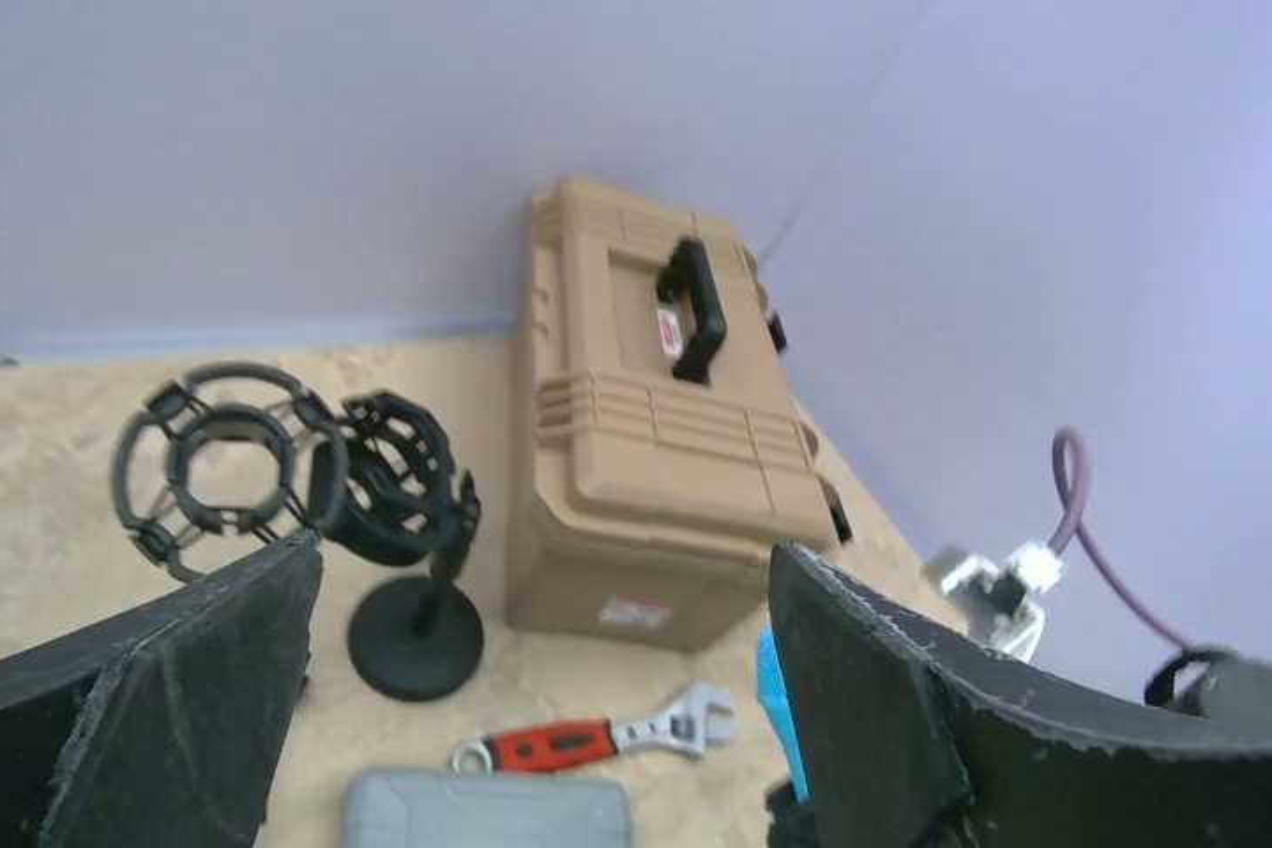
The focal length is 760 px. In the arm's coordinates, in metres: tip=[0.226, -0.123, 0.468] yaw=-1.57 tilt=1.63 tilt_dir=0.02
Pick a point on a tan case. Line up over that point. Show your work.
Tan case: at (665, 481)
Where the gripper would land: below the image
Offset right in the image: about 0.156 m
Offset up in the image: about 0.264 m
Image right, in the arm's axes = (cos(yaw), sin(yaw)) = (cos(-1.57), sin(-1.57)) = (0.001, -1.000)
Image up, in the arm's axes = (-sin(yaw), cos(yaw)) = (1.000, 0.001)
Move = offset right * image right + offset up * image up = 0.156 * (0.001, -1.000) + 0.264 * (1.000, 0.001) = (0.264, -0.156) m
Goal = tip + move = (0.226, -0.123) + (0.264, -0.156) = (0.490, -0.279) m
Length of the move = sqrt(0.264^2 + (-0.156)^2) = 0.307 m
Lined up already (within 0.02 m)? 0.307 >= 0.02, so no
